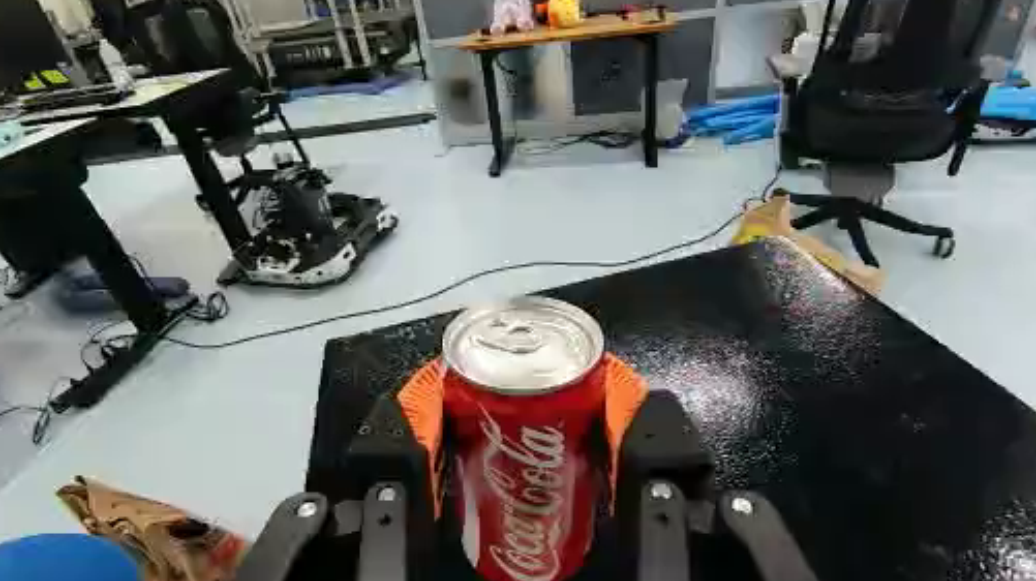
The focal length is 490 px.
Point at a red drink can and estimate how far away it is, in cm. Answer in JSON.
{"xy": [530, 528], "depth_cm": 16.0}
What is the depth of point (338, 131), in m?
3.838
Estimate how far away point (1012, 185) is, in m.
2.095
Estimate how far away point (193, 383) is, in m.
1.628
